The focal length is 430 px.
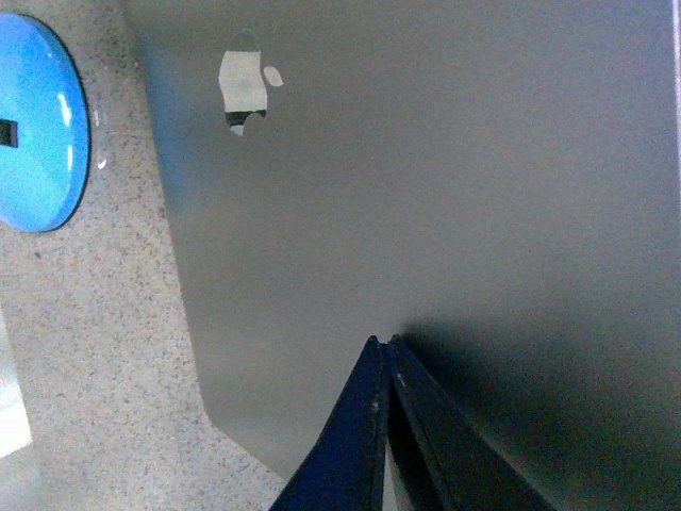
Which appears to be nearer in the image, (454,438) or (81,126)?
(454,438)

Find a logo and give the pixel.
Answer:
(246,91)

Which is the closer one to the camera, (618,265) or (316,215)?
(618,265)

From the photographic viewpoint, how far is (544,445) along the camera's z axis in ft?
0.257

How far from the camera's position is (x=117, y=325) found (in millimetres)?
273

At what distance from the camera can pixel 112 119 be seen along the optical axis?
0.792 feet

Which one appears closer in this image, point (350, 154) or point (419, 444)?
point (419, 444)

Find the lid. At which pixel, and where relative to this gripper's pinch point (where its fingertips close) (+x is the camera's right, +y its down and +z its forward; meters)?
[447, 192], offset (0.011, -0.035, -0.021)

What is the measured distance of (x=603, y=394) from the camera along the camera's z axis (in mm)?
69

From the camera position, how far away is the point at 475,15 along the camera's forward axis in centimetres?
7.0

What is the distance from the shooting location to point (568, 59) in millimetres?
63

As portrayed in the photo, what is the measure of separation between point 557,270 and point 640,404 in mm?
24

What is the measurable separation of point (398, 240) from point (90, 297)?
0.263 m

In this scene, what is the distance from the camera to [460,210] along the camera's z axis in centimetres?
8.0

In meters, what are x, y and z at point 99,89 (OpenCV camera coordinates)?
(-0.139, -0.099, 0.242)

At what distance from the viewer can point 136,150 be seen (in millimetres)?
236

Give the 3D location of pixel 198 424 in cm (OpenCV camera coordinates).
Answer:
(-8.4, 9.6, 25.1)

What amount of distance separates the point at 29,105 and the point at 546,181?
0.936ft
